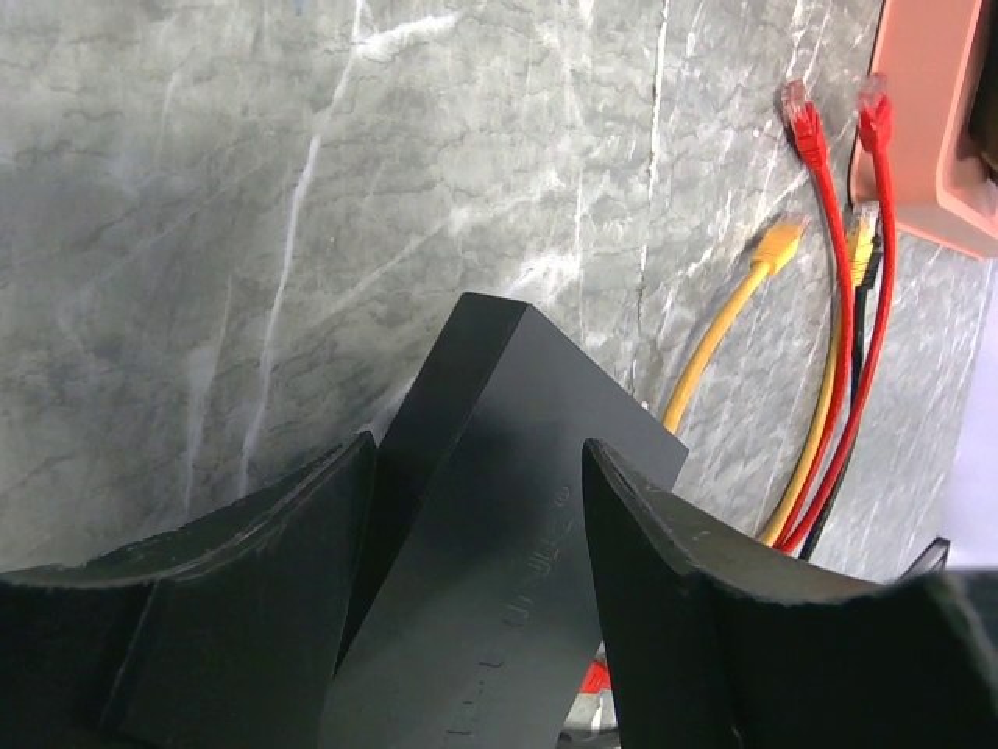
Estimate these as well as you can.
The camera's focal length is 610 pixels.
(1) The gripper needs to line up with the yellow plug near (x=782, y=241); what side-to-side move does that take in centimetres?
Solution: Right: 12.1 cm.
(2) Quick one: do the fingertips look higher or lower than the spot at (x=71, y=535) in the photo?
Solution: Higher.
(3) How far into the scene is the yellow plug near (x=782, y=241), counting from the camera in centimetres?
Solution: ~24.8 cm.
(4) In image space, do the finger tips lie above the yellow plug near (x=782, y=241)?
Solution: No.
